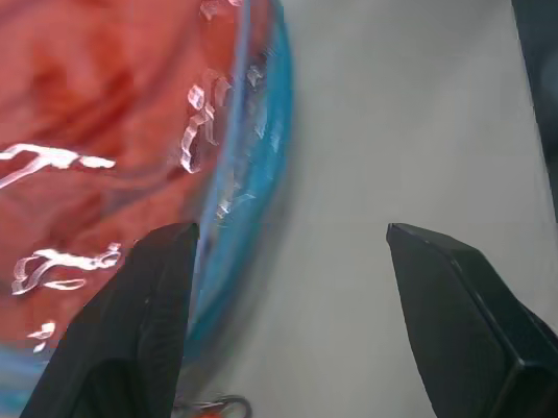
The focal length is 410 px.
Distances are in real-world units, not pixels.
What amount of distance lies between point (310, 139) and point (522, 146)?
84 mm

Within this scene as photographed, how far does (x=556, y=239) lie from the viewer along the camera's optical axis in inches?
5.90

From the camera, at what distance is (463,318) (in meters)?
0.068

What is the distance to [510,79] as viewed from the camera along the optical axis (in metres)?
0.177

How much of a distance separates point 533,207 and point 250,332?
0.115m

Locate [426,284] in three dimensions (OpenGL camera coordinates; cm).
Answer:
(2.9, -1.5, -8.2)

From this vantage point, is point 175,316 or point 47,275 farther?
point 47,275

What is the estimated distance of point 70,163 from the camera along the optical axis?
143 mm

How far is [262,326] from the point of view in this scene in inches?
5.87

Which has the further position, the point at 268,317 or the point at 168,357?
the point at 268,317

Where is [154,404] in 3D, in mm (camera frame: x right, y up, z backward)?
(-20, -32, -65)

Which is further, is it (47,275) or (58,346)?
(47,275)

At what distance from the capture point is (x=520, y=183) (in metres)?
0.159

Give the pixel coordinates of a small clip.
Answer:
(211,415)

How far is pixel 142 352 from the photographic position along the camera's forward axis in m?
0.060

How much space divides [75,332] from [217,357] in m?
0.090

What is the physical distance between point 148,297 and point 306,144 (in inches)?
4.74

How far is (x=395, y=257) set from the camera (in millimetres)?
99
